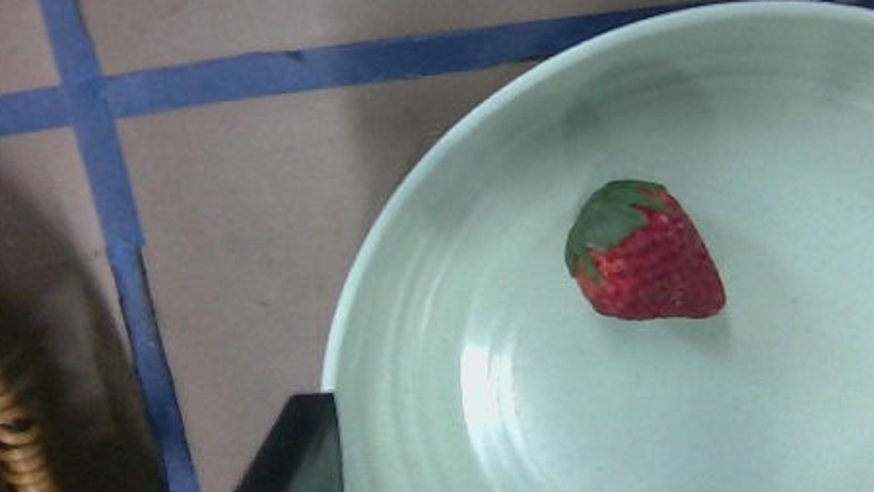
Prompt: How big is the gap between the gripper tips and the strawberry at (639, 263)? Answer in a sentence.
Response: The gap from the gripper tips to the strawberry at (639, 263) is around 4.6 centimetres.

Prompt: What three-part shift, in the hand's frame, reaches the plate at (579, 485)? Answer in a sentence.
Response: From the current fingertip position, the plate at (579, 485) is reached by moving 0.4 centimetres to the left, 5.4 centimetres down and 7.1 centimetres forward.

